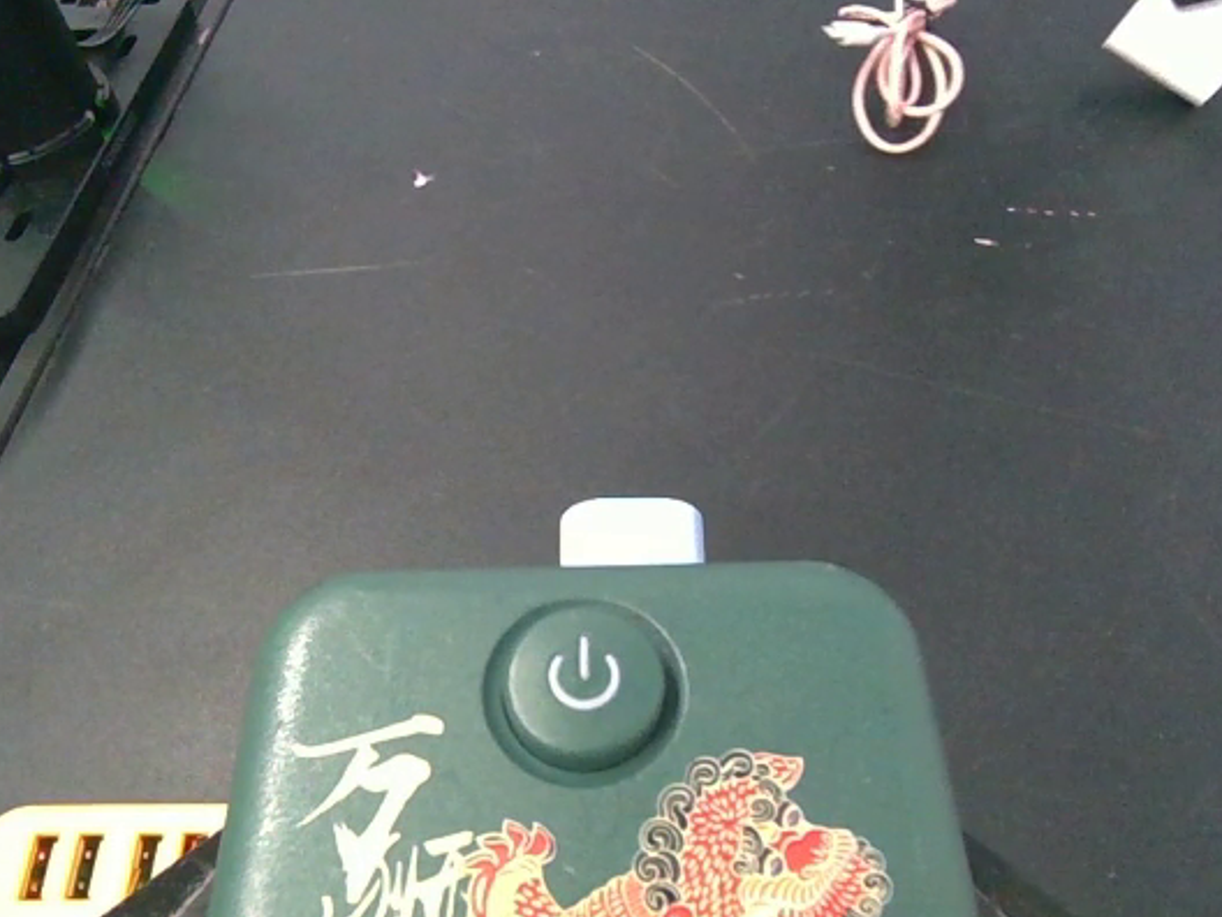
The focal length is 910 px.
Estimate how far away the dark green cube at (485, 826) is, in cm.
7.1
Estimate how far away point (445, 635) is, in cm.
7.7
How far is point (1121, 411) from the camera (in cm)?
26.6
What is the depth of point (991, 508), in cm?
25.1
